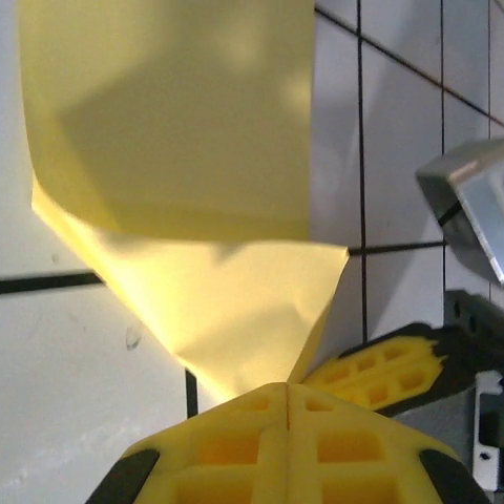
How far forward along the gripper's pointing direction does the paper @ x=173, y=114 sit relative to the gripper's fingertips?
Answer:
around 56 mm
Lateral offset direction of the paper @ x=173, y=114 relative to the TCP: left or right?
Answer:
left
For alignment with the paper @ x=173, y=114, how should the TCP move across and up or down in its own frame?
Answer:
left 31 mm and up 55 mm
